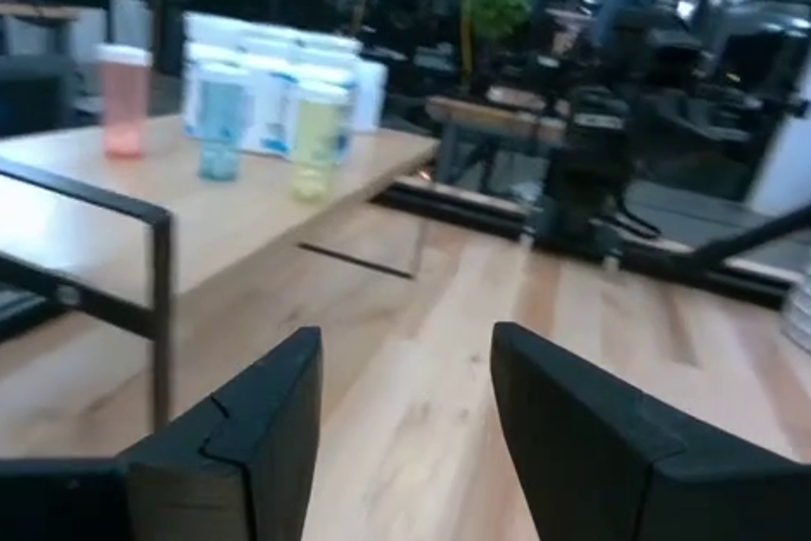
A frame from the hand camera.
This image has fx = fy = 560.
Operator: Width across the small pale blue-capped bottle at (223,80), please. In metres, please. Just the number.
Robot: 0.029
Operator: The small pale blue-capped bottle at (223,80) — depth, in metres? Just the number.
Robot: 0.301
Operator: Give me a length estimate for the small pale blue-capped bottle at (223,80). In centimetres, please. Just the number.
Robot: 6.4
